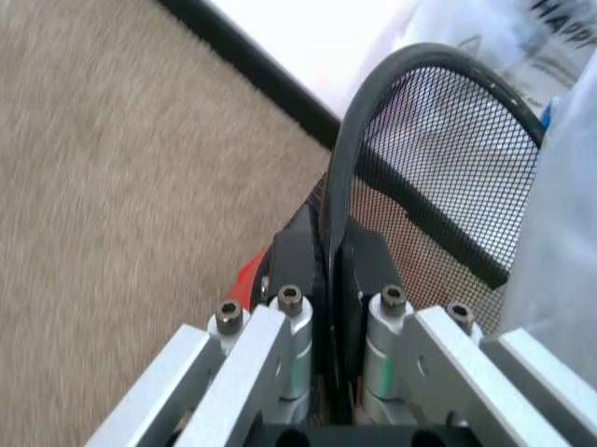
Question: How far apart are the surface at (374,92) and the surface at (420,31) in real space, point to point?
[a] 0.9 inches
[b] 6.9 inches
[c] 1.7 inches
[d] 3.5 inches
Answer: b

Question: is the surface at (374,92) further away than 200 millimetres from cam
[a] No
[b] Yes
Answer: a

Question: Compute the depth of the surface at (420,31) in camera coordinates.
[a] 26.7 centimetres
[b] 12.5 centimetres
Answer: a

